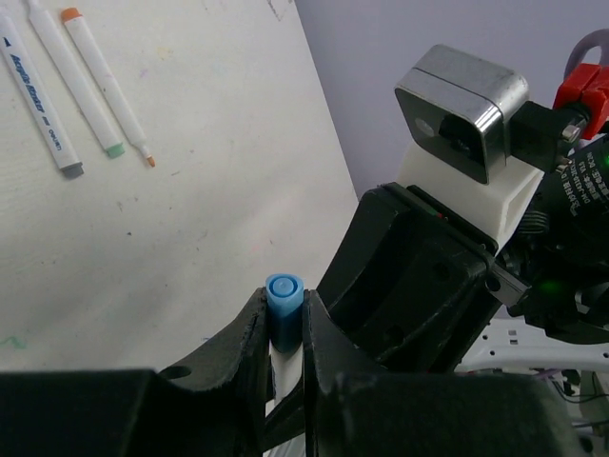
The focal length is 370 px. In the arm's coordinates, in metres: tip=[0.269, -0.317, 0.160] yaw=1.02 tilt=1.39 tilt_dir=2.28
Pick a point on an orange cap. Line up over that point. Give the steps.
Orange cap: pixel (68, 16)
Going straight down, the gripper lands at: (76, 319)
Error right in the image ≈ -0.053 m
Error up in the image ≈ 0.191 m
Image right, in the arm's axes = (cos(yaw), sin(yaw)) = (cos(1.02), sin(1.02)) = (0.523, 0.852)
Image up, in the arm's axes = (-sin(yaw), cos(yaw)) = (-0.852, 0.523)
Move = error right × image right + error up × image up = -0.053 × (0.523, 0.852) + 0.191 × (-0.852, 0.523) = (-0.190, 0.055) m
New position = tip + move = (0.269, -0.317) + (-0.190, 0.055) = (0.079, -0.262) m
Distance to move = √((-0.190)² + 0.055²) = 0.198 m
Lined up before the move (within 0.02 m)? 0.198 ≥ 0.02, so no
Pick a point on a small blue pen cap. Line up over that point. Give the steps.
Small blue pen cap: pixel (284, 288)
Going straight down, the gripper lands at: (76, 319)
Error right in the image ≈ -0.023 m (measured in the arm's xy plane; from this camera angle, the point appears right of the landing spot)
Error up in the image ≈ -0.004 m
Image right, in the arm's axes = (cos(yaw), sin(yaw)) = (cos(1.02), sin(1.02)) = (0.523, 0.852)
Image up, in the arm's axes = (-sin(yaw), cos(yaw)) = (-0.852, 0.523)
Move = error right × image right + error up × image up = -0.023 × (0.523, 0.852) + (-0.004) × (-0.852, 0.523) = (-0.009, -0.022) m
New position = tip + move = (0.269, -0.317) + (-0.009, -0.022) = (0.260, -0.339) m
Distance to move = √((-0.009)² + (-0.022)²) = 0.024 m
Lined up before the move (within 0.02 m)? 0.024 ≥ 0.02, so no
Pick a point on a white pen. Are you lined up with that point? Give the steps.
White pen: pixel (29, 73)
Going straight down, the gripper lands at: (76, 319)
Error right in the image ≈ -0.063 m
Error up in the image ≈ 0.133 m
Image right, in the arm's axes = (cos(yaw), sin(yaw)) = (cos(1.02), sin(1.02)) = (0.523, 0.852)
Image up, in the arm's axes = (-sin(yaw), cos(yaw)) = (-0.852, 0.523)
Move = error right × image right + error up × image up = -0.063 × (0.523, 0.852) + 0.133 × (-0.852, 0.523) = (-0.146, 0.016) m
New position = tip + move = (0.269, -0.317) + (-0.146, 0.016) = (0.123, -0.301) m
Distance to move = √((-0.146)² + 0.016²) = 0.147 m
Lined up (within 0.02 m)? 0.147 ≥ 0.02, so no
